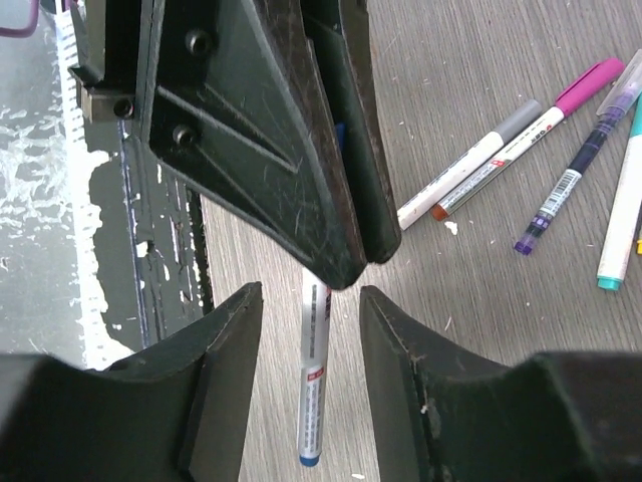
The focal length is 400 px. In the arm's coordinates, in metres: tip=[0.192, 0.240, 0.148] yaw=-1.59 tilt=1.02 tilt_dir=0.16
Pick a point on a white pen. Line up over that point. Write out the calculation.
White pen: pixel (313, 386)
Spot straight below the gripper: (316, 292)
Error right in the image ≈ 0.003 m
Error up in the image ≈ -0.033 m
Image right, in the arm's axes = (cos(yaw), sin(yaw)) = (cos(-1.59), sin(-1.59)) = (-0.019, -1.000)
Image up, in the arm's axes = (-sin(yaw), cos(yaw)) = (1.000, -0.019)
Move = error right × image right + error up × image up = 0.003 × (-0.019, -1.000) + (-0.033) × (1.000, -0.019) = (-0.033, -0.002) m
Target = tip + move = (0.192, 0.240) + (-0.033, -0.002) = (0.159, 0.238) m
Distance to move = √((-0.033)² + (-0.002)²) = 0.033 m
Already lined up (within 0.02 m)? 0.033 ≥ 0.02, so no
